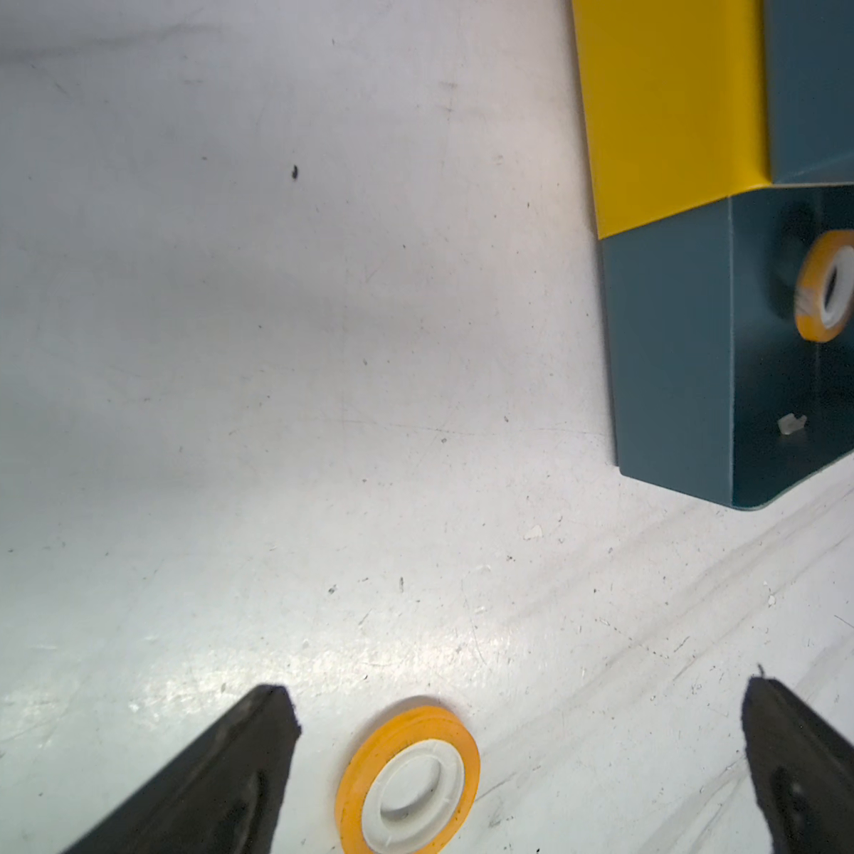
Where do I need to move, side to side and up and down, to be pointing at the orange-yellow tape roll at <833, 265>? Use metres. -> 0.170 to the right / 0.047 up
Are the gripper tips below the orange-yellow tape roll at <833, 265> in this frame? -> yes
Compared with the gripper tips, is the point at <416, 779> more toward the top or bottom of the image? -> bottom
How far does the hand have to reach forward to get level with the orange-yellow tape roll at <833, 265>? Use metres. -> 0.188
